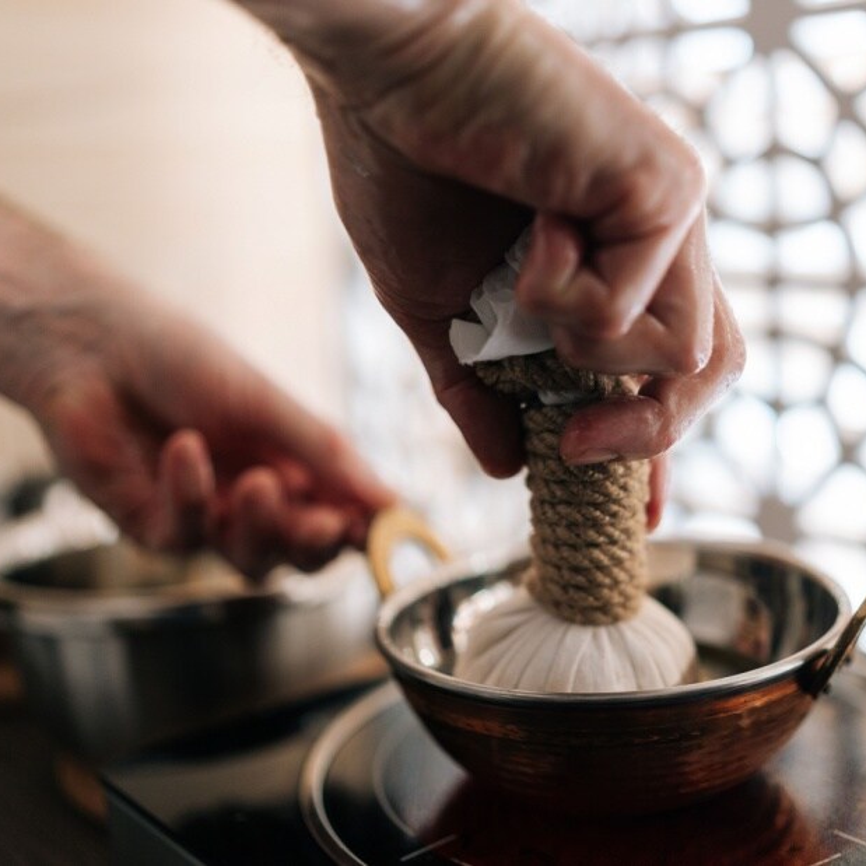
Estimate the camera's range to the point at (730, 17). In metres, please. Round it. Digits only.
Answer:
0.74
I'd like the distance from the camera to the twine wrapping at (577, 497). In metres, please. Round it. Digits only.
Answer:
0.53
Please estimate how far the twine wrapping at (577, 497) lies from the stainless steel pot at (164, 637). In metres, please. Round it. Digits only.
Answer:
0.25
